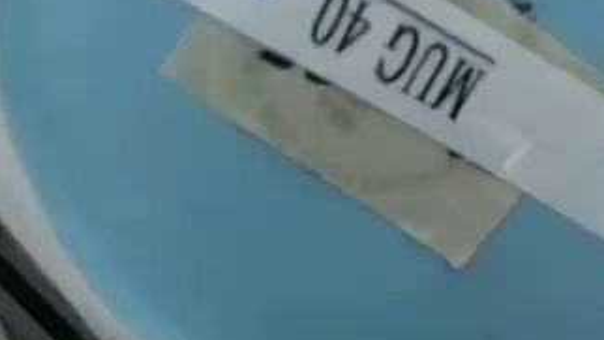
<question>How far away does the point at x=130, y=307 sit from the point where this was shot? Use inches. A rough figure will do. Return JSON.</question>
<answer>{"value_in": 2}</answer>
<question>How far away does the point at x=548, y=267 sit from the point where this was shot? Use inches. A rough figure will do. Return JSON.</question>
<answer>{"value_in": 2}</answer>
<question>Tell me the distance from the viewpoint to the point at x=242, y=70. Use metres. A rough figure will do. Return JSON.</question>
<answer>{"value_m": 0.06}</answer>
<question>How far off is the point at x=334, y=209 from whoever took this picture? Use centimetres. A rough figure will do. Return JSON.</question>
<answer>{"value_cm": 6}</answer>
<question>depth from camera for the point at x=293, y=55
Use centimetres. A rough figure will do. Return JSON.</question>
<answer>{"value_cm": 6}</answer>
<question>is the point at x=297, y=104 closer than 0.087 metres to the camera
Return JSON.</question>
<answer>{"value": true}</answer>
